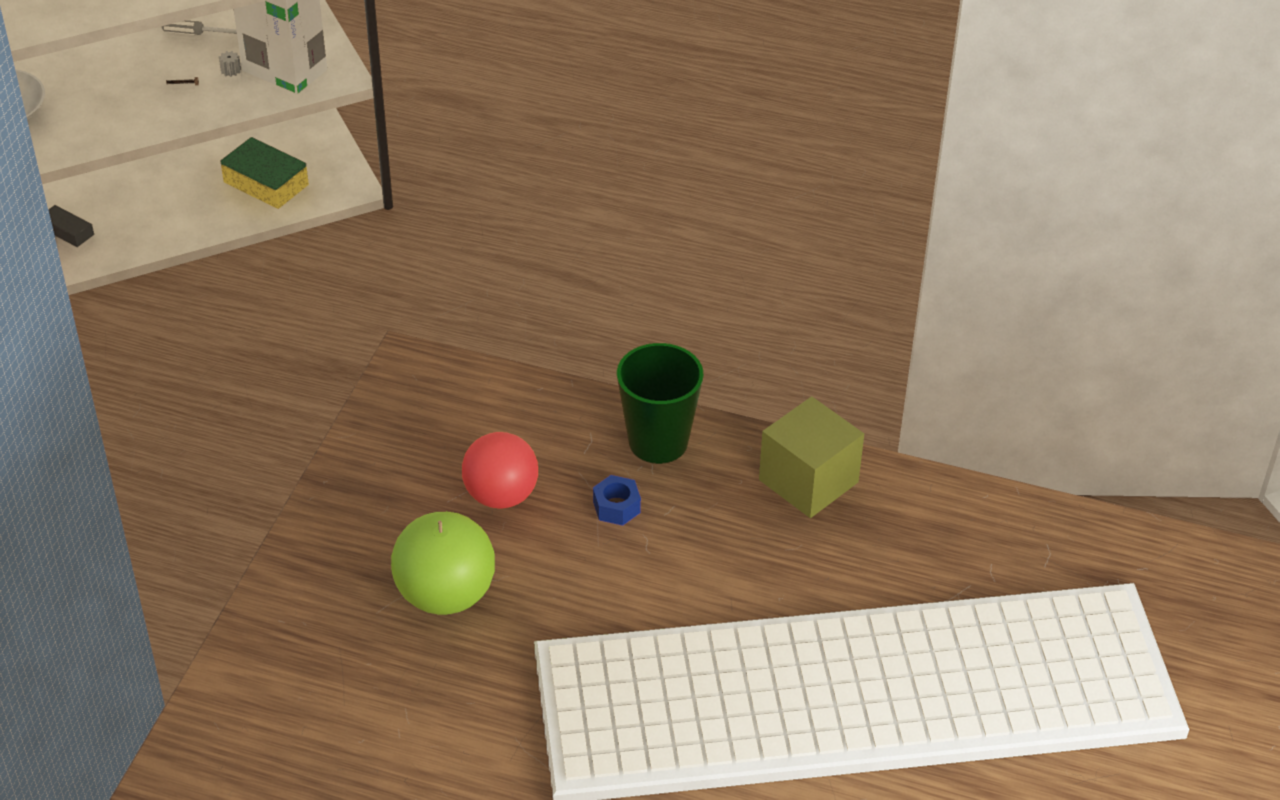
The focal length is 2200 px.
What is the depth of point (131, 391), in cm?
277.4
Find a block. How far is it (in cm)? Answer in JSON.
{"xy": [811, 456], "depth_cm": 161.4}
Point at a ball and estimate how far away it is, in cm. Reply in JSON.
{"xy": [499, 470], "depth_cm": 160.6}
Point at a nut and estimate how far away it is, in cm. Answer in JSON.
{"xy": [616, 491], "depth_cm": 165.0}
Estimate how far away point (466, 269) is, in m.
2.943
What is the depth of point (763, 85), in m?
3.234
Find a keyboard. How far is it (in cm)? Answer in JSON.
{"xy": [852, 692], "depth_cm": 150.8}
